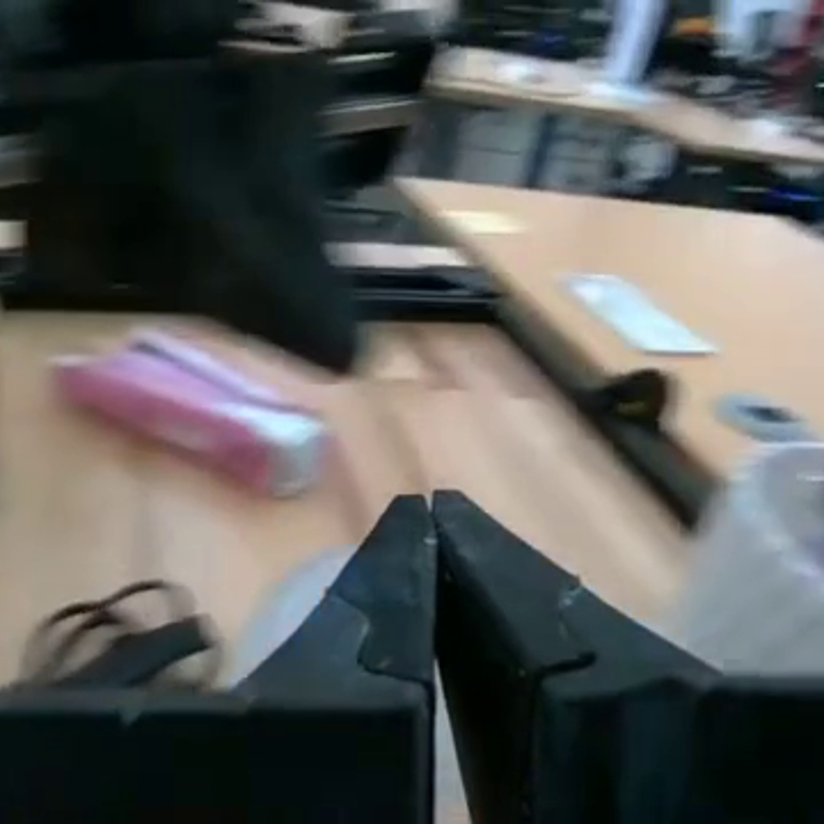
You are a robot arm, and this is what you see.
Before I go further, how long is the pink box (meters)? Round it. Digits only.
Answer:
0.15
